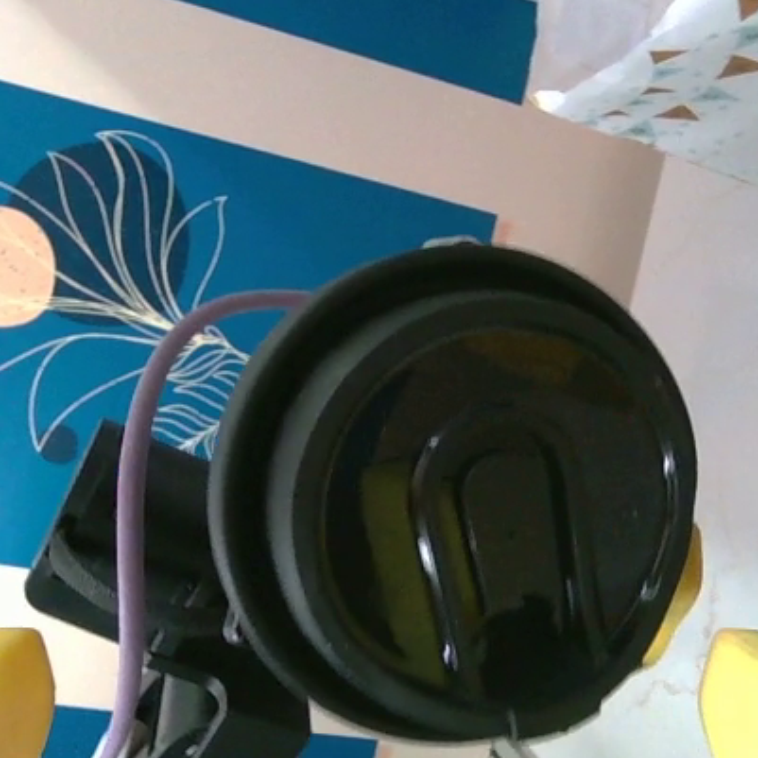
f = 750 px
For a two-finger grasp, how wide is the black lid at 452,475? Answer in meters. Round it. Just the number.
0.08

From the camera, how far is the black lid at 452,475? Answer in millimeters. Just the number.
112

